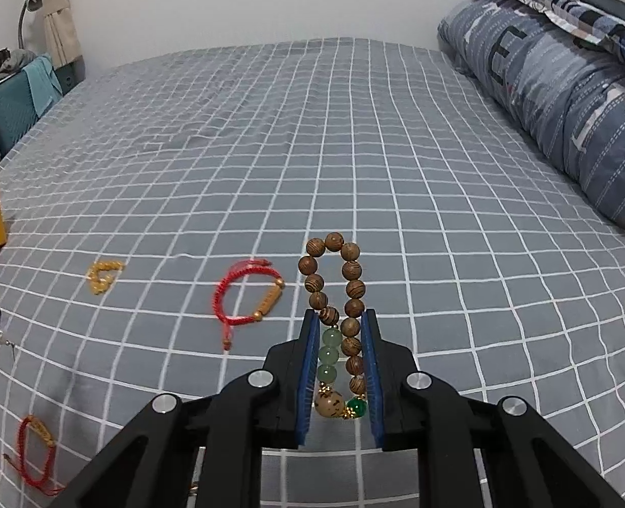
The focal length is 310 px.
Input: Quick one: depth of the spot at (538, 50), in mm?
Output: 392
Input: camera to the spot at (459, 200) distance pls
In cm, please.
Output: 36.7
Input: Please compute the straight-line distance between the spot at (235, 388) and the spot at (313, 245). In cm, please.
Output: 7.3
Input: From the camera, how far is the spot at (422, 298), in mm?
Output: 263
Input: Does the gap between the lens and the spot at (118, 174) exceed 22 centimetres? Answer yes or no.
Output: yes
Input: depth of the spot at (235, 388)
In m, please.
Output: 0.072
